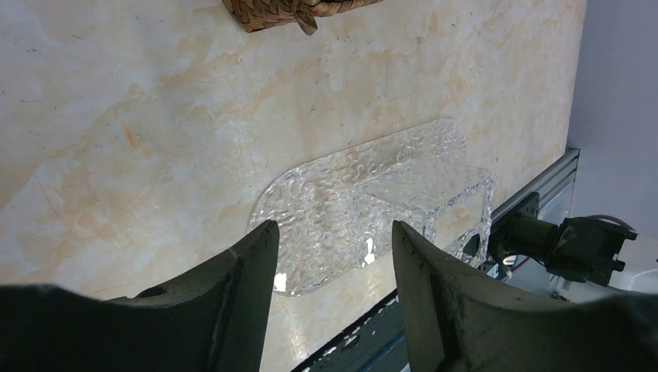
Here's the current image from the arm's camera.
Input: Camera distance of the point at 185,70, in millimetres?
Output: 197 millimetres
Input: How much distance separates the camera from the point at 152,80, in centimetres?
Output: 18.7 centimetres
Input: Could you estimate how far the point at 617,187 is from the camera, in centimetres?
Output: 68.6 centimetres
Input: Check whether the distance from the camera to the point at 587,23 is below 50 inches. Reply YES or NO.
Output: YES
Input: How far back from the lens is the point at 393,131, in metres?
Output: 0.326 metres
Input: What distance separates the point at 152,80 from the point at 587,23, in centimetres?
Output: 76.4 centimetres
